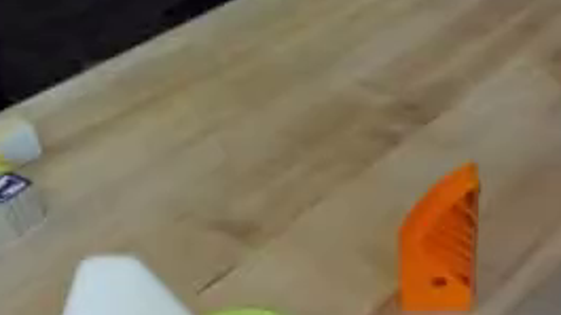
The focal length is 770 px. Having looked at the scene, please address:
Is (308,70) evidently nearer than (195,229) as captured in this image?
No

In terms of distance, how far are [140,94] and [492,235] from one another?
0.34 metres

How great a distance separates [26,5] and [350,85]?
8.706 feet

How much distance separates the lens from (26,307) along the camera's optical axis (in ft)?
1.53

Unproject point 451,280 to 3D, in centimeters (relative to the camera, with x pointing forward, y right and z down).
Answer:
(41.7, 9.3, 6.6)

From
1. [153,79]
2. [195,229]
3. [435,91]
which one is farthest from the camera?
[153,79]

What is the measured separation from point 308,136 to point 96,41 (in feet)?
7.24

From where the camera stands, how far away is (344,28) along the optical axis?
746 millimetres

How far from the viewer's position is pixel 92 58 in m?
2.55

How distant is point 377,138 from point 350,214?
9.2cm

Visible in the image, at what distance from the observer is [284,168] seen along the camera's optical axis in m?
0.56

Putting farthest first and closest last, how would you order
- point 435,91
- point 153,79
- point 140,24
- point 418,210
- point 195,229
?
point 140,24, point 153,79, point 435,91, point 195,229, point 418,210

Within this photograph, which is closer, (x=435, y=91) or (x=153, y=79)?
(x=435, y=91)

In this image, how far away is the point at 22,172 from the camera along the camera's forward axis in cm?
59.8

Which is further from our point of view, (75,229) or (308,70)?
(308,70)

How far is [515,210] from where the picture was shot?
1.619 feet

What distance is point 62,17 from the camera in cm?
287.8

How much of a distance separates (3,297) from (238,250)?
149mm

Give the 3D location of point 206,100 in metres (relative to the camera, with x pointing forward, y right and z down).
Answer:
(0.658, -0.063, -0.049)

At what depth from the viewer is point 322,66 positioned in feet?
2.25

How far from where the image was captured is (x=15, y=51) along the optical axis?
2.67m

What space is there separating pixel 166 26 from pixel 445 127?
7.340 ft

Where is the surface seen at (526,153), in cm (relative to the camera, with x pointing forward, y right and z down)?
(54.3, 17.2, -0.3)
